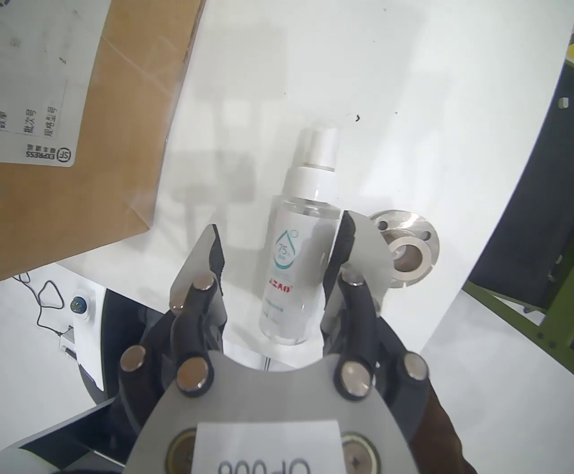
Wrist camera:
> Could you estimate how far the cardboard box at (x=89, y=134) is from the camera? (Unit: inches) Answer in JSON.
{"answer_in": 4.1}
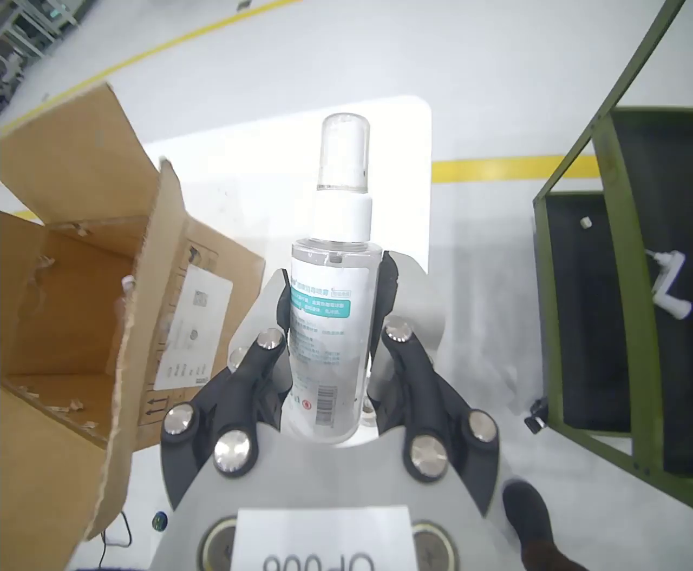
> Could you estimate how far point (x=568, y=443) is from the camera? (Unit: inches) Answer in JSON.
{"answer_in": 27.3}
